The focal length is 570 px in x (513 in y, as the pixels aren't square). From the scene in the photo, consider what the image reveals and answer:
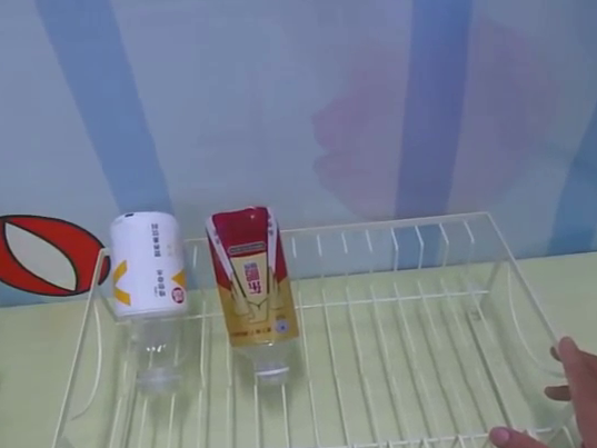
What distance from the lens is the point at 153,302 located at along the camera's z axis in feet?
1.639

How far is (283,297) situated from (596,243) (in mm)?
421

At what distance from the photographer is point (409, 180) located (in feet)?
1.961

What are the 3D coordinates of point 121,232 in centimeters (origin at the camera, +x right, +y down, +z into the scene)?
(-16.3, 0.9, 52.5)

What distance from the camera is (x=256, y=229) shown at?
0.514 metres

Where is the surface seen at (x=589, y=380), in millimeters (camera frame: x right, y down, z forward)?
(209, 124, 407)

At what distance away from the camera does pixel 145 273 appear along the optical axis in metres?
0.506

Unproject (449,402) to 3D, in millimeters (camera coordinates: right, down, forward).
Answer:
(146, 189, 538)

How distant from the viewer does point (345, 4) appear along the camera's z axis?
474 mm

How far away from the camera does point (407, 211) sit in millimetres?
626

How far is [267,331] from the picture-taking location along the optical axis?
0.498 meters

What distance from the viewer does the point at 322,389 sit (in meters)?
0.553

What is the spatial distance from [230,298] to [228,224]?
73 millimetres

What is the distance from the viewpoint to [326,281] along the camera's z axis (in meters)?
0.607
